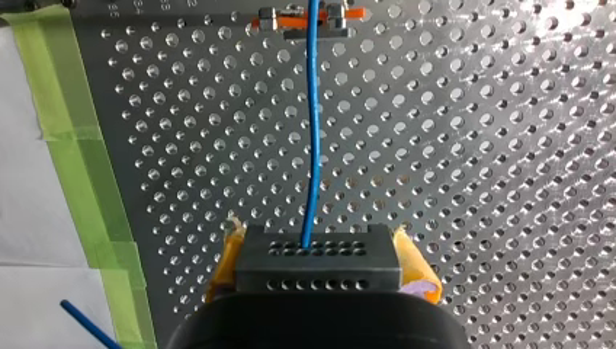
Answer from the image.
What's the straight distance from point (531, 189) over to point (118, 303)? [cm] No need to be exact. about 37 centimeters
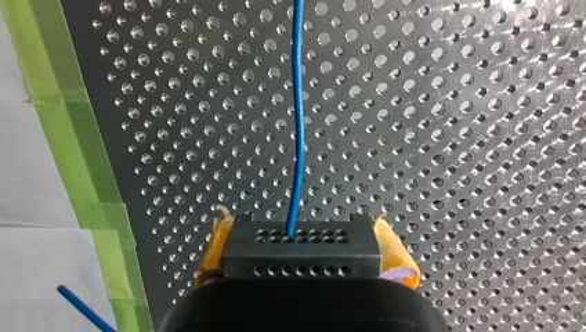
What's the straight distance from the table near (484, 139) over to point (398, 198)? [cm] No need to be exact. about 8 centimeters
